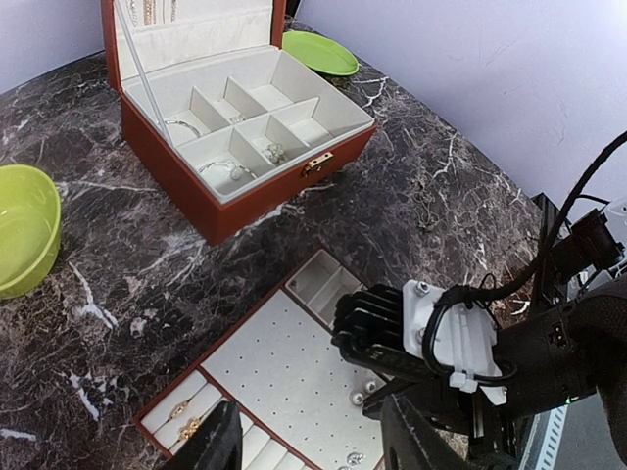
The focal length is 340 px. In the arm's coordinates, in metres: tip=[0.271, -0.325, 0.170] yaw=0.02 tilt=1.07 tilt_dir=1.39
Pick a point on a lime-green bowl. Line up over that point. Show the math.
Lime-green bowl: pixel (29, 195)
Going straight down, the gripper lands at: (237, 428)
Error right in the image ≈ -0.206 m
Error up in the image ≈ 0.145 m
Image right, in the arm's axes = (cos(yaw), sin(yaw)) = (cos(0.02), sin(0.02)) = (1.000, 0.020)
Image up, in the arm's axes = (-sin(yaw), cos(yaw)) = (-0.020, 1.000)
Move = error right · image right + error up · image up = -0.206 · (1.000, 0.020) + 0.145 · (-0.020, 1.000) = (-0.209, 0.141) m
Target = tip + move = (0.271, -0.325) + (-0.209, 0.141) = (0.062, -0.184) m
Length of the move = √((-0.209)² + 0.141²) = 0.252 m
Lined up to begin with (within 0.02 m)? 0.252 ≥ 0.02, so no
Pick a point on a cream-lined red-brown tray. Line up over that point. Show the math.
Cream-lined red-brown tray: pixel (277, 364)
Going straight down, the gripper lands at: (237, 428)
Error right in the image ≈ 0.023 m
Error up in the image ≈ 0.048 m
Image right, in the arm's axes = (cos(yaw), sin(yaw)) = (cos(0.02), sin(0.02)) = (1.000, 0.020)
Image up, in the arm's axes = (-sin(yaw), cos(yaw)) = (-0.020, 1.000)
Move = error right · image right + error up · image up = 0.023 · (1.000, 0.020) + 0.048 · (-0.020, 1.000) = (0.022, 0.048) m
Target = tip + move = (0.271, -0.325) + (0.022, 0.048) = (0.293, -0.277) m
Length of the move = √(0.022² + 0.048²) = 0.053 m
Lined up to begin with (within 0.02 m)? 0.053 ≥ 0.02, so no
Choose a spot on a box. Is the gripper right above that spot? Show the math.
Box: pixel (236, 127)
Going straight down, the gripper lands at: (237, 428)
Error right in the image ≈ -0.036 m
Error up in the image ≈ 0.266 m
Image right, in the arm's axes = (cos(yaw), sin(yaw)) = (cos(0.02), sin(0.02)) = (1.000, 0.020)
Image up, in the arm's axes = (-sin(yaw), cos(yaw)) = (-0.020, 1.000)
Move = error right · image right + error up · image up = -0.036 · (1.000, 0.020) + 0.266 · (-0.020, 1.000) = (-0.041, 0.265) m
Target = tip + move = (0.271, -0.325) + (-0.041, 0.265) = (0.230, -0.060) m
Length of the move = √((-0.041)² + 0.265²) = 0.268 m
Lined up (within 0.02 m)? 0.268 ≥ 0.02, so no
